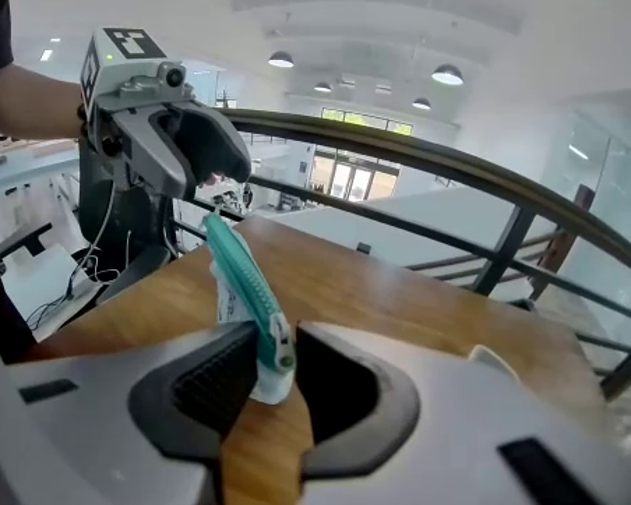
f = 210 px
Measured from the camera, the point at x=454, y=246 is 0.593 m away.
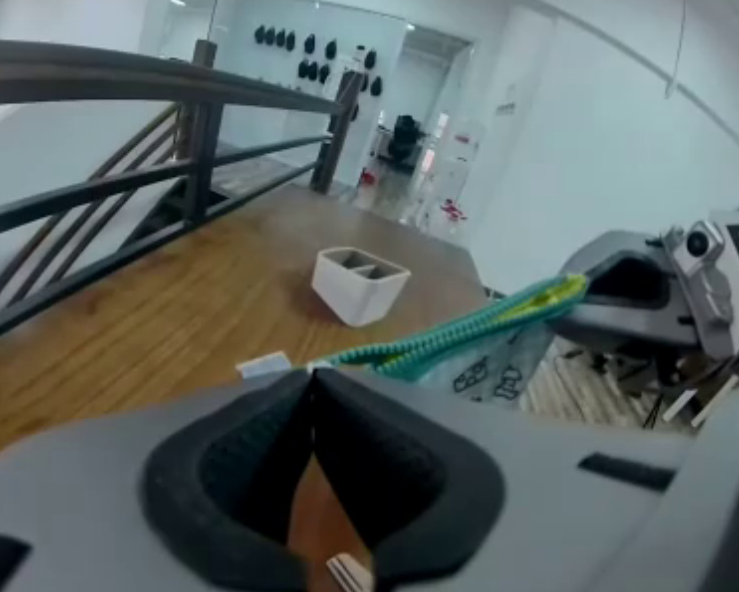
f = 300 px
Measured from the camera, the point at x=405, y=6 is 2.528 m away.
